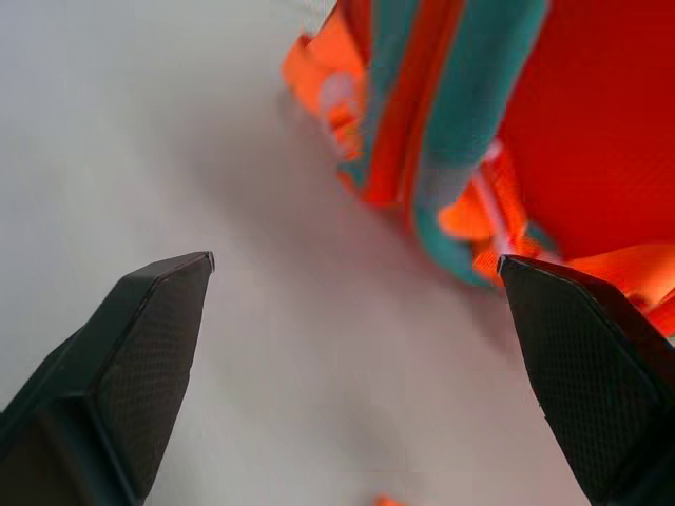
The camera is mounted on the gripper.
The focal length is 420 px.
Operator: Estimate, in the real 3D scene, the distance from pixel [158, 279] to pixel [516, 235]. (Unit: centimetres) Reply in plain English.
Robot: 13.5 cm or so.
Operator: Depth of pixel [647, 369] from the viewer in centimetres? Reply in plain English.
Robot: It's roughly 5.7 cm from the lens.
Operator: Are the camera and pixel [203, 263] less than 4 cm apart? Return a boolean.
Robot: False
Operator: What's the range from the camera to pixel [124, 390] in centimetres? Reply in plain English.
Robot: I'd say 6.0 cm.
Operator: Depth of pixel [172, 410] from the viewer in centimetres? Reply in plain English.
Robot: About 7.7 cm.
Operator: Distance of pixel [647, 369] relative to pixel [203, 263] in centimetres? Reply in plain English.
Robot: About 8.3 cm.
Operator: Answer this for the image: pixel [516, 235] closer to the camera than pixel [158, 279]? Return a boolean.
Robot: False
